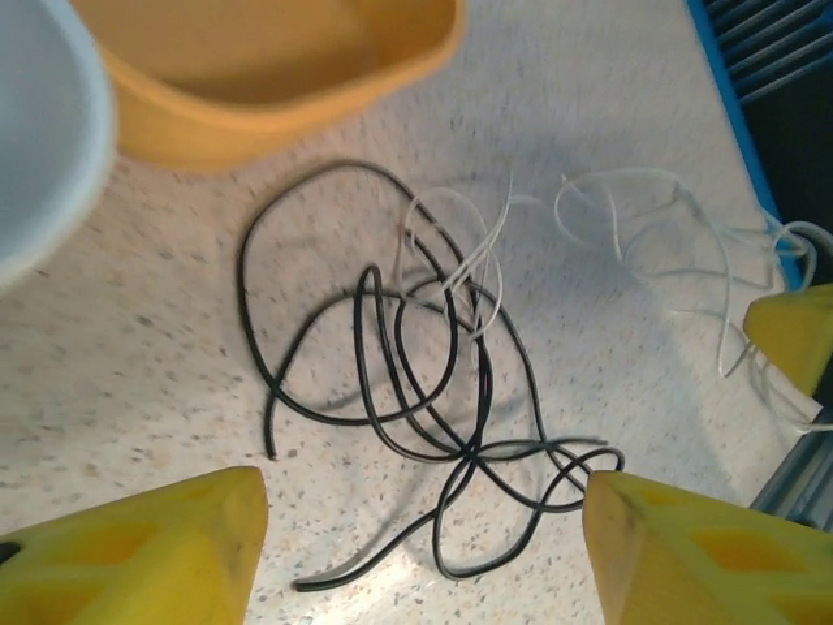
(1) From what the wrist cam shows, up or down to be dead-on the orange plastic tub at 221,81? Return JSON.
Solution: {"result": "up"}
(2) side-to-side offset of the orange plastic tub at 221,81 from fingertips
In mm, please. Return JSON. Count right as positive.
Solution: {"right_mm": -86}
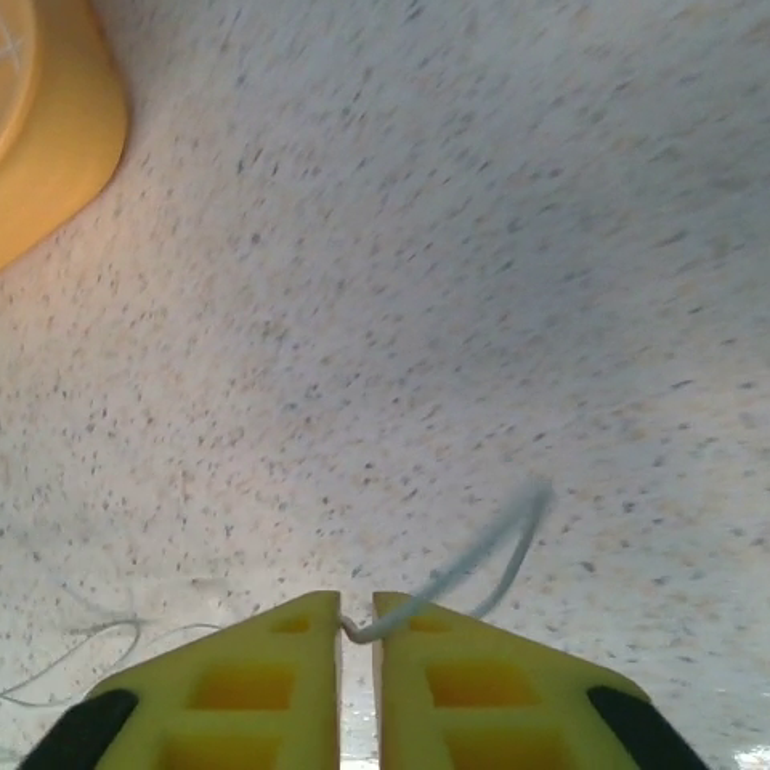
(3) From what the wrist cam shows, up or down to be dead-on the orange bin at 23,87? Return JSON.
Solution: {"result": "up"}
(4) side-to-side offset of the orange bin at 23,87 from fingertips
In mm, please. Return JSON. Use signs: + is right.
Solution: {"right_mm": -111}
